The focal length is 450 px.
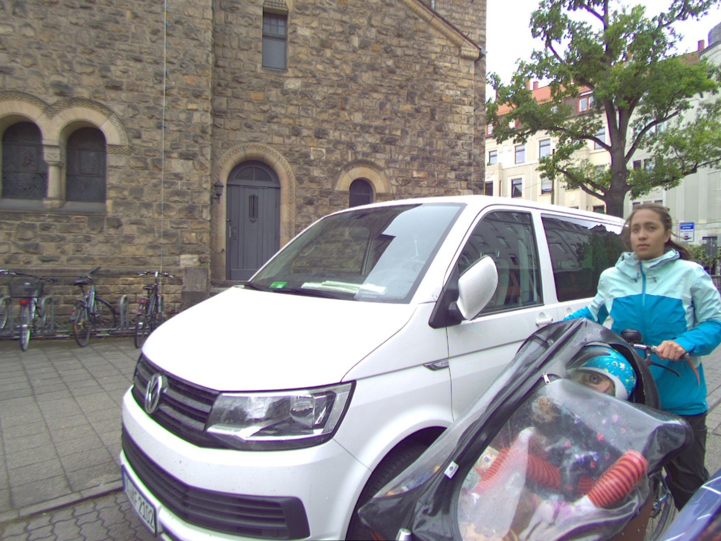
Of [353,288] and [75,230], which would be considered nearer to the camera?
[353,288]

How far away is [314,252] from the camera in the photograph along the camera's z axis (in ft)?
11.3

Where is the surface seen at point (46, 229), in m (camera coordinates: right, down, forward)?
(-5.72, -0.72, 8.08)

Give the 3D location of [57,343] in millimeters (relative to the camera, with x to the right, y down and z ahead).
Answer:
(-4872, 1129, 7152)

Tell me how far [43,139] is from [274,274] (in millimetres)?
7296

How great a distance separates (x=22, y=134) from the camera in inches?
327

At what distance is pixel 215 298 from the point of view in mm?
2737

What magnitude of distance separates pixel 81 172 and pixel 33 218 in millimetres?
1181

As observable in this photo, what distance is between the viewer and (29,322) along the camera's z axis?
22.3 feet

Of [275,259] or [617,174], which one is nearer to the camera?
[275,259]

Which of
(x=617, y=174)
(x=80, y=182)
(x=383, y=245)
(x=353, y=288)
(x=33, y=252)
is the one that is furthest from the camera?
(x=617, y=174)

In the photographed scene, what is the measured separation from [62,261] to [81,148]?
85.1 inches

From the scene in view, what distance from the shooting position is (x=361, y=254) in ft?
13.5

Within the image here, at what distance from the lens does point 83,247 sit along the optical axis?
27.0 ft

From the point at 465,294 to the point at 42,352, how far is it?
6.39 metres

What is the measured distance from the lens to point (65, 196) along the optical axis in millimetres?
8492

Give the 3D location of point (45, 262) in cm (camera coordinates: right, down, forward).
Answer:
(-572, -14, 807)

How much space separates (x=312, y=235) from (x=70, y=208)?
6.92 metres

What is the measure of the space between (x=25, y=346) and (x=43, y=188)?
3.49 metres

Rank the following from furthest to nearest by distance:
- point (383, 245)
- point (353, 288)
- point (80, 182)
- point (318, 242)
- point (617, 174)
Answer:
point (617, 174) > point (80, 182) > point (383, 245) > point (318, 242) > point (353, 288)

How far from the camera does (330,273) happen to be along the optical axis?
9.72 ft

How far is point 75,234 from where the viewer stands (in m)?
8.21

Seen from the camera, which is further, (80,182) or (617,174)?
(617,174)
